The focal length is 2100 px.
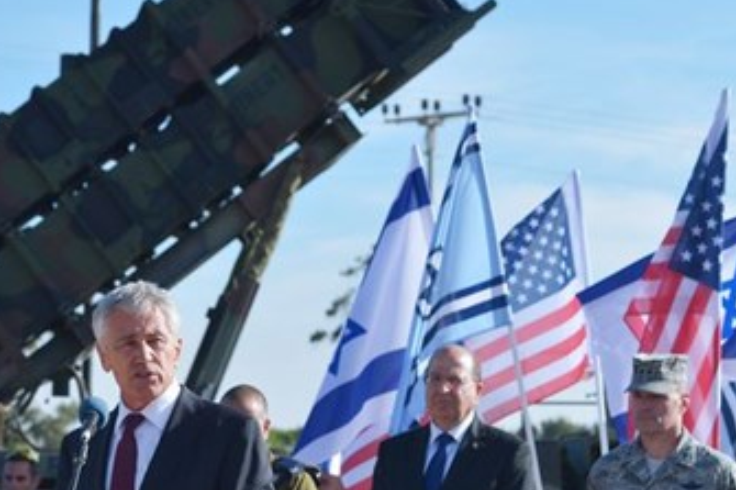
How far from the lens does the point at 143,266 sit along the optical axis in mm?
18675

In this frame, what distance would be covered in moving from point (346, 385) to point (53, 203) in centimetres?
789

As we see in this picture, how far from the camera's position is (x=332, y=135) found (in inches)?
733

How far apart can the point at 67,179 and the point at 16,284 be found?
3.54 feet

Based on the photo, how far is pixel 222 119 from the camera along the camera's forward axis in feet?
59.1

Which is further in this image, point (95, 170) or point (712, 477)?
point (95, 170)

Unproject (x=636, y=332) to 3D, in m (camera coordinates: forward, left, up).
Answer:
(9.37, -1.19, -0.39)

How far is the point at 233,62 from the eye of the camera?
59.8 feet

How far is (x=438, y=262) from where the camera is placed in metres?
9.99

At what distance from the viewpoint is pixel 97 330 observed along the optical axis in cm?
568

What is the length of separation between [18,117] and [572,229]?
304 inches

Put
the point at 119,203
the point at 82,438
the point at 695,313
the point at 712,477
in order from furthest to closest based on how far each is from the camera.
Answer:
the point at 119,203 → the point at 695,313 → the point at 712,477 → the point at 82,438

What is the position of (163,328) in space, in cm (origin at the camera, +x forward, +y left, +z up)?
(564, 55, -23)

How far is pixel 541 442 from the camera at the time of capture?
16.7 m

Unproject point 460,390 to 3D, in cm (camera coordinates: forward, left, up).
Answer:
(804, -35, -56)

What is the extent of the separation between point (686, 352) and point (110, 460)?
3783mm

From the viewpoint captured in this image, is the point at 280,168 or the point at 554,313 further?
the point at 280,168

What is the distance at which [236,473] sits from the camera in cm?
567

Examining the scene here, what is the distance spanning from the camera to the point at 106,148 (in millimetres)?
17872

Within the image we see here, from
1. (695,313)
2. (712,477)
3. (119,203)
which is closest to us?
(712,477)

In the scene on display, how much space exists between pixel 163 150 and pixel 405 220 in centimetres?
711

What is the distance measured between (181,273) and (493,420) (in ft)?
28.8

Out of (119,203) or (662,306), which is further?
(119,203)
